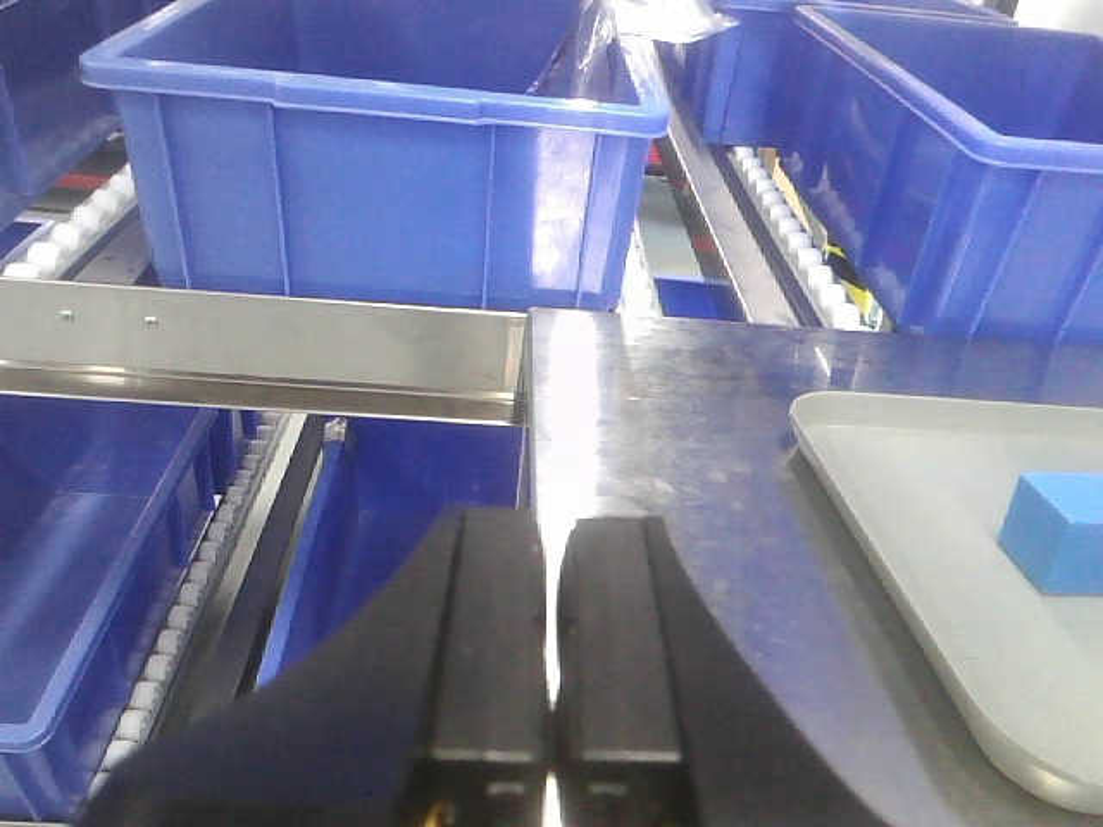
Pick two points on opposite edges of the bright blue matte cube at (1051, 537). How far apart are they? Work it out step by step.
True span ≈ 4.7 cm
Endpoints: (1051, 472), (1051, 593)
Apparent span = 593 − 472 = 121 px
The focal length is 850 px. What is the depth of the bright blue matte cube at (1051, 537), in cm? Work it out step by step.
Distance from the camera = focal length × true span / apparent span = 850 × 4.7 / 121 = 33.0 cm
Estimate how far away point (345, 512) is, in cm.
109.1
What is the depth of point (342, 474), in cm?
106.9
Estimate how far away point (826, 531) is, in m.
0.369
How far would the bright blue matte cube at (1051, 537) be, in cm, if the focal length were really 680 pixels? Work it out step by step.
Distance from the camera = focal length × true span / apparent span = 680 × 4.7 / 121 = 26.4 cm
